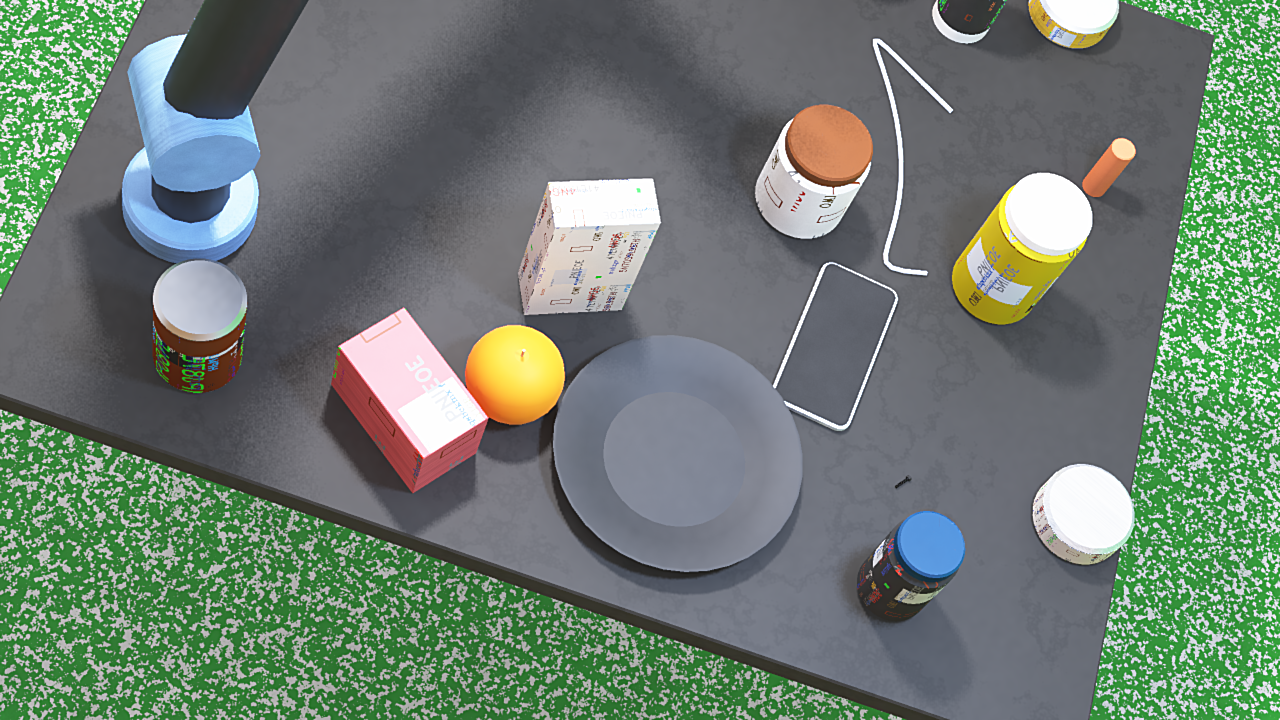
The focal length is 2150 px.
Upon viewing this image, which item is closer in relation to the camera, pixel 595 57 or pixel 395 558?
pixel 595 57

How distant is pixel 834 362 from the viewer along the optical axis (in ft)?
6.32

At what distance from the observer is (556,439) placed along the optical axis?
1.82 m

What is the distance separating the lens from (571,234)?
1764 millimetres

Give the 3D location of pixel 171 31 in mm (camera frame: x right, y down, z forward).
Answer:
(-424, -297, 1940)

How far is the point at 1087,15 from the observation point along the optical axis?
2.12 meters

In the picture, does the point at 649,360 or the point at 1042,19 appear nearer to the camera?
the point at 649,360

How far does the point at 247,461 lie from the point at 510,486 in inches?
8.69

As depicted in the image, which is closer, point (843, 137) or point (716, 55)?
point (843, 137)

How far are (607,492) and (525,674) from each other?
793mm

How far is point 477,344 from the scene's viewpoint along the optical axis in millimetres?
1809

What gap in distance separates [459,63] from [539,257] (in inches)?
10.60

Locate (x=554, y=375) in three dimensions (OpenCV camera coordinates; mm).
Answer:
(-72, 13, 1799)

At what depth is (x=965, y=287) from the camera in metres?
1.97

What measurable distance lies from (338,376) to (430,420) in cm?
10.3

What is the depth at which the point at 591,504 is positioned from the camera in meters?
1.81

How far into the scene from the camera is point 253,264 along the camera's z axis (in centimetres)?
185.8
